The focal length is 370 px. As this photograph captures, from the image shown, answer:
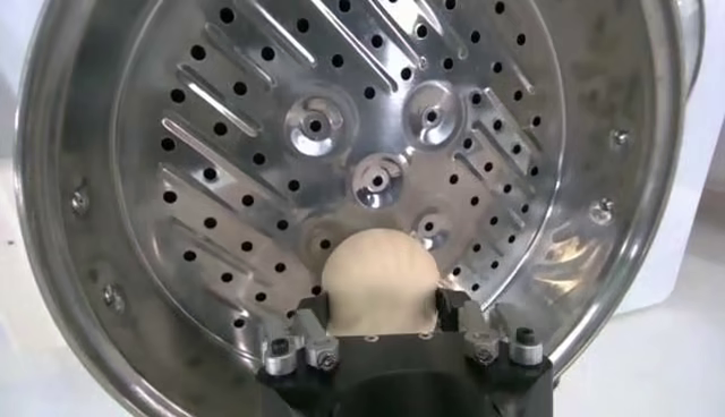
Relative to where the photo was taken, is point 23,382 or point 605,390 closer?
point 23,382

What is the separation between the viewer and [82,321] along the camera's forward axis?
16.3cm

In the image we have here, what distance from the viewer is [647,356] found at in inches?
19.97

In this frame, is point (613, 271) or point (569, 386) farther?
point (569, 386)

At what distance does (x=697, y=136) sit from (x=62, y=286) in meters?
0.674

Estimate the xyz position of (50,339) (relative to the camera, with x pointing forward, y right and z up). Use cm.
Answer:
(34.8, -29.7, -11.6)

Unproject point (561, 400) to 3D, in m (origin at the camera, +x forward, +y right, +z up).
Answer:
(0.452, 0.239, -0.226)

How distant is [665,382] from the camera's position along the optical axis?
0.468 metres

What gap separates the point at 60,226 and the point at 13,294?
0.901 feet

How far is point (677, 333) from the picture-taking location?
543mm

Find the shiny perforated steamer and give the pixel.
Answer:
[227, 147]

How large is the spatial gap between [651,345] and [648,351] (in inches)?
0.69

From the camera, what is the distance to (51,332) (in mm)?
346

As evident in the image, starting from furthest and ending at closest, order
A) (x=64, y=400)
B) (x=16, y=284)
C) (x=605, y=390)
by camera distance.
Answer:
(x=605, y=390), (x=64, y=400), (x=16, y=284)

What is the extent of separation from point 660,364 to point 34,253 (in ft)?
2.151

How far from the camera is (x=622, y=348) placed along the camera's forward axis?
1.712 feet

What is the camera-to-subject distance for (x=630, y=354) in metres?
0.513

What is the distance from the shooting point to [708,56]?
448 millimetres
